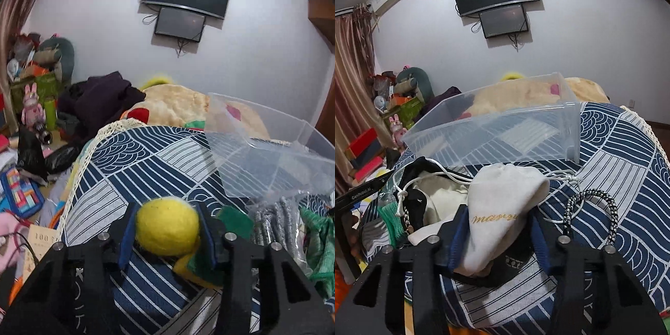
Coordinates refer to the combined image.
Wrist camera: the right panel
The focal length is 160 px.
In this picture, how far from the camera is the spot at pixel (385, 70)? Roughly is fine. Approximately 138 cm.
So how far away from us is the white drawstring pouch at (502, 208) in this picture? Roughly is fine. The white drawstring pouch at (502, 208) sits about 10 cm away.
Using depth, how far is the spot at pixel (624, 133) from the white drawstring pouch at (502, 208)? Roughly is fine. Approximately 20 cm.
Which has the larger distance to the camera, the spot at pixel (399, 68) or the spot at pixel (620, 230)? Looks like the spot at pixel (399, 68).
camera to the spot at pixel (369, 240) distance pls
Roughly is fine. Looks like 16 cm.
For this image, is the spot at pixel (624, 133) less than 10 cm away from the camera? (Y/N) N
If you measured straight from the spot at pixel (538, 237) to the spot at pixel (529, 71) with a ruler, what would you get? Roughly is fine. roughly 156 cm
the depth at the spot at pixel (538, 237)? Roughly is fine. It's about 8 cm away.
